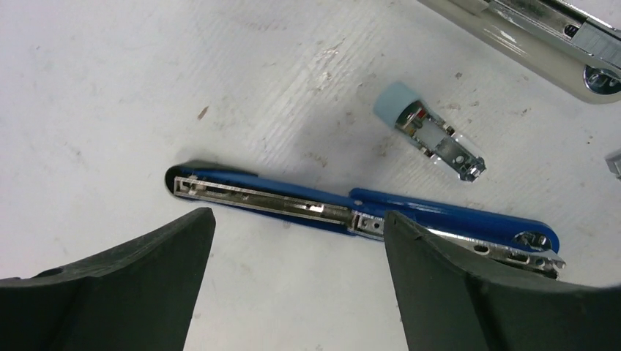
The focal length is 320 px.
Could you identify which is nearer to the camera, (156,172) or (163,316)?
(163,316)

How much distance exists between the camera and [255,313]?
0.293 meters

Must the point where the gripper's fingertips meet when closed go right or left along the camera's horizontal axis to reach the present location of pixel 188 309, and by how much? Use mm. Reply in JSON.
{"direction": "left", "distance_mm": 41}

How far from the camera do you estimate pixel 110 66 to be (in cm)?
24.5

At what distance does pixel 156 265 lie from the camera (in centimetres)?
9.5

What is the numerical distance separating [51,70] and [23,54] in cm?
2.5

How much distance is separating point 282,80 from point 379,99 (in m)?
0.071

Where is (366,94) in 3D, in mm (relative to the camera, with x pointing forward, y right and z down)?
(222, 41, -59)

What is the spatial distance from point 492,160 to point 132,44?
0.912 ft

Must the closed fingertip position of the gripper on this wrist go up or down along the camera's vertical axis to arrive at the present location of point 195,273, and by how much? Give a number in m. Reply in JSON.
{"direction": "down", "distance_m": 0.021}

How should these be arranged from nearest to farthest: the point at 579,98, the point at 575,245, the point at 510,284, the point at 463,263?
1. the point at 510,284
2. the point at 463,263
3. the point at 579,98
4. the point at 575,245

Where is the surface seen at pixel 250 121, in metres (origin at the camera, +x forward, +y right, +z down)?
(0.241, -0.044, -0.044)

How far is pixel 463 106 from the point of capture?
0.214m

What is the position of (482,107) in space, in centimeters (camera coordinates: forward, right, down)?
(21.2, 11.7, -4.8)

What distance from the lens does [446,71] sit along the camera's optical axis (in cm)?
20.9

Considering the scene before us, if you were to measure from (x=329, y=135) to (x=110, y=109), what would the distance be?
0.588 feet

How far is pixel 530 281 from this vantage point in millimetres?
67

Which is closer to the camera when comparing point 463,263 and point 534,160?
point 463,263

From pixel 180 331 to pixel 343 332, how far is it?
0.671 feet

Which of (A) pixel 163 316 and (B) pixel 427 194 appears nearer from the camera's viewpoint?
(A) pixel 163 316

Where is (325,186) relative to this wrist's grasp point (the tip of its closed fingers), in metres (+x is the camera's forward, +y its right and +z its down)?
(0.097, 0.018, -0.012)

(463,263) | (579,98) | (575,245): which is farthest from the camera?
(575,245)

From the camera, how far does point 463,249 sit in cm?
9.4

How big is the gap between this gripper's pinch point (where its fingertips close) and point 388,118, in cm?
10.9

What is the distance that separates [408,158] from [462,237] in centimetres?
6.5

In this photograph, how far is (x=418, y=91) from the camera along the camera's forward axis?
216 mm

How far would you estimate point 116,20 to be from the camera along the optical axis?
23.4 centimetres
